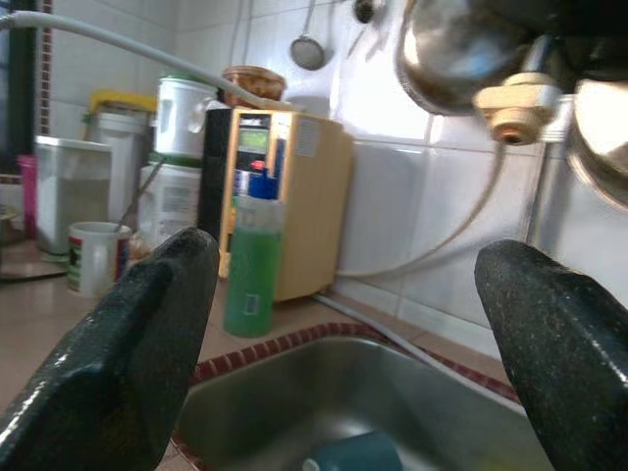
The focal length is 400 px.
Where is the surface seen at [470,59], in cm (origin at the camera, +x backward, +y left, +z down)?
(-44.1, -17.5, -19.1)

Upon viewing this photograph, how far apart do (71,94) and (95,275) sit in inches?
23.25

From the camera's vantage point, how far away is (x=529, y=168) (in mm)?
505

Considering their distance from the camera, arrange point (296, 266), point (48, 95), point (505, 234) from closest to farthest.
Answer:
1. point (505, 234)
2. point (296, 266)
3. point (48, 95)

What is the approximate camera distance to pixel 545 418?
0.242 ft

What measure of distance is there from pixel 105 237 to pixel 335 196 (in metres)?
0.341

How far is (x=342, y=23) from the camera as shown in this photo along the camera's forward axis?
27.47 inches

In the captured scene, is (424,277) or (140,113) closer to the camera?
(424,277)

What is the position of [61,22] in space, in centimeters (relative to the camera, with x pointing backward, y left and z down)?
(-41.6, 27.0, -21.9)

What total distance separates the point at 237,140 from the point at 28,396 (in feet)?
1.926

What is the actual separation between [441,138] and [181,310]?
0.575 metres

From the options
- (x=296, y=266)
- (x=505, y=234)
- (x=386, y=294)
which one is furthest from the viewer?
(x=386, y=294)

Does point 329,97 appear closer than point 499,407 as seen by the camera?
No

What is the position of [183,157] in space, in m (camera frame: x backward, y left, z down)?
(-0.759, 0.256, -0.137)

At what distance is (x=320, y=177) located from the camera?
0.592m

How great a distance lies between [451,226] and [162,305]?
55.8 centimetres

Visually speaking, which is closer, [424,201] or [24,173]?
[424,201]

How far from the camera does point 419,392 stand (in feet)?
1.694

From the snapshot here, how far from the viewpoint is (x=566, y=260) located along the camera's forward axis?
0.483 metres

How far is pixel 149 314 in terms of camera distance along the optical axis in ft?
0.206

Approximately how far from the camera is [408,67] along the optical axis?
483mm

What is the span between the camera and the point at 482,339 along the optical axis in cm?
55.0

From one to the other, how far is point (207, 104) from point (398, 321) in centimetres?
49.7
